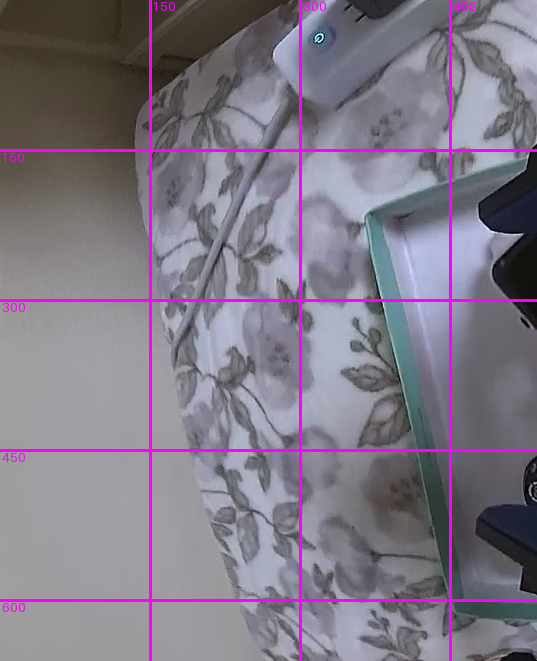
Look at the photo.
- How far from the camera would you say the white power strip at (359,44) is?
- 206 millimeters
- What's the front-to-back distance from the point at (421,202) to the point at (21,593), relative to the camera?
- 78 millimeters
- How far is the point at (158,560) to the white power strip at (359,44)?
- 426 millimeters
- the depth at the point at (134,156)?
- 394 millimeters
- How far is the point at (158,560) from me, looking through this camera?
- 371 millimeters
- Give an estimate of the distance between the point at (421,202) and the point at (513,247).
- 67 millimeters
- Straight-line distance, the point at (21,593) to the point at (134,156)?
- 392 millimeters
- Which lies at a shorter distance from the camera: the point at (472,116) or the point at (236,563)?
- The point at (472,116)
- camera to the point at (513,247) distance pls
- 152 millimeters
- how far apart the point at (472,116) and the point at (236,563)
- 403 millimeters
